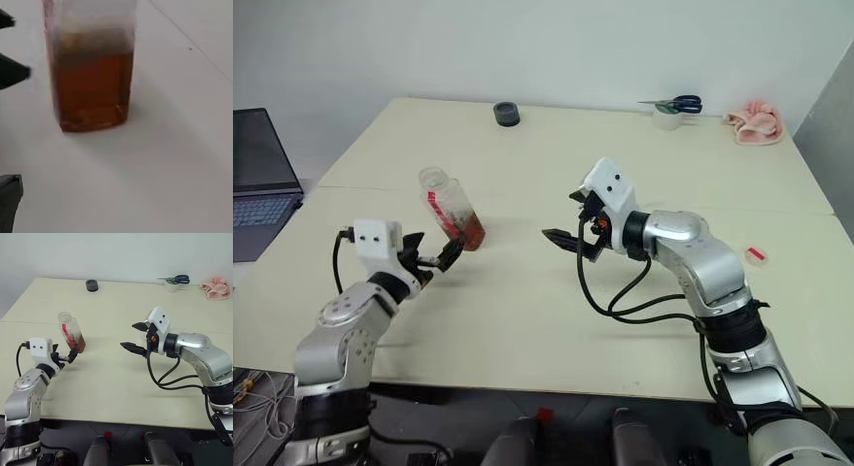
What's the depth of the bottle @ 87,31 in this frame (m)? Approximately 0.281 m.
Need the farther of the point at 228,210 and the point at 178,123 from the camera. The point at 178,123.
In this picture, how far from the camera is the point at 99,215 (m)? Approximately 0.272 m.
